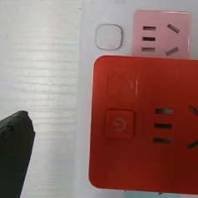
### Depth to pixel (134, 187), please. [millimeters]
That's 157 mm.

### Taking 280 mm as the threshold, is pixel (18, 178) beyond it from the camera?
no

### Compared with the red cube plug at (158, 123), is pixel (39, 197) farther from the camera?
yes

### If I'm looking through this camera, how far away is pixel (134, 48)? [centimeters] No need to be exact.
Estimated at 21 cm.

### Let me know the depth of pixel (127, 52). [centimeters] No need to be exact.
It's roughly 21 cm from the lens.

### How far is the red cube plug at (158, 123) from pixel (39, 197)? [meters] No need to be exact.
Just about 0.14 m.

